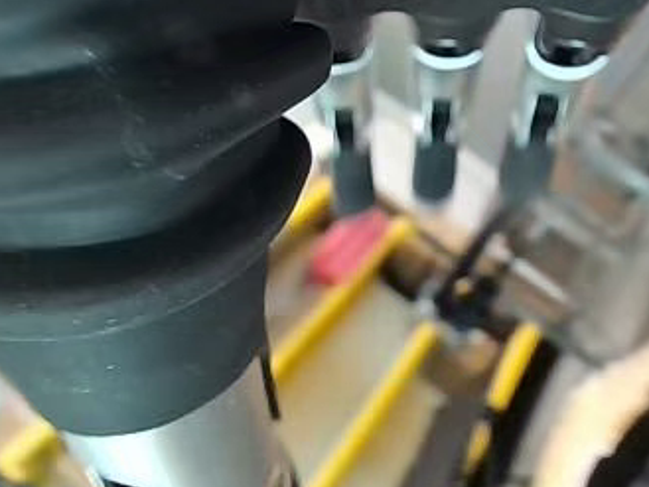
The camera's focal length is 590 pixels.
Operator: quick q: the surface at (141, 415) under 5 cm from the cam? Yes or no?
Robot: No
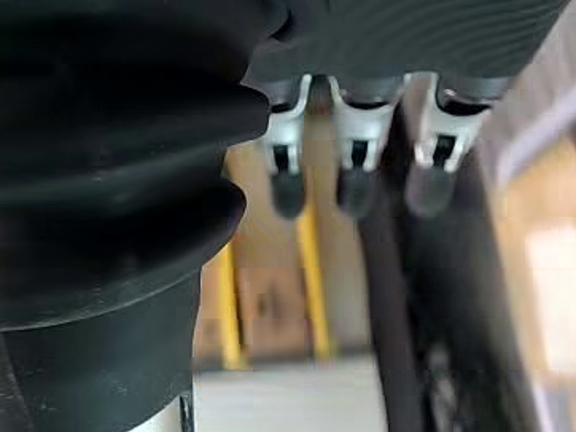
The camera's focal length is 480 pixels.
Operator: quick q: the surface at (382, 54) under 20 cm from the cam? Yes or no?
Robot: Yes
